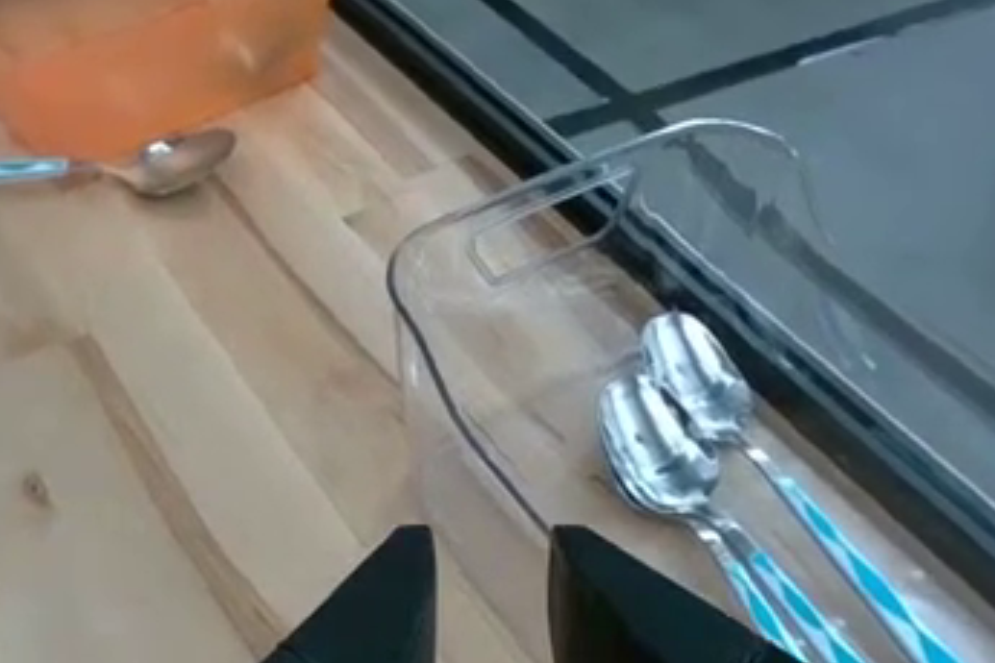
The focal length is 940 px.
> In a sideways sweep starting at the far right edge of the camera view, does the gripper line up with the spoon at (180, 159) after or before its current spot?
after
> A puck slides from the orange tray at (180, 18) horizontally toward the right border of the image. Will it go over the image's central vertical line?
yes
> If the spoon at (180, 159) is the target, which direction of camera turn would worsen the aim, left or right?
right
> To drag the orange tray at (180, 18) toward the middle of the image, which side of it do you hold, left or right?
right
